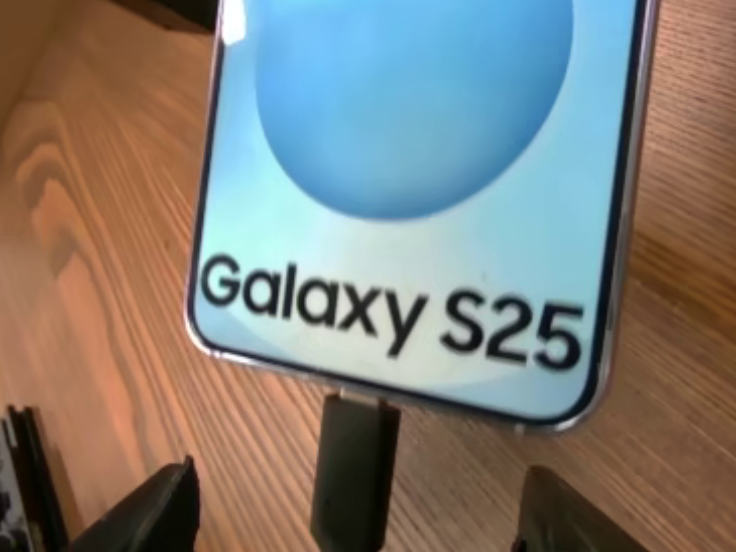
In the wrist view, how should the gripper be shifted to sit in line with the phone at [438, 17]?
right 1.1 cm, up 6.4 cm
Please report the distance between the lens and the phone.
8.8 cm
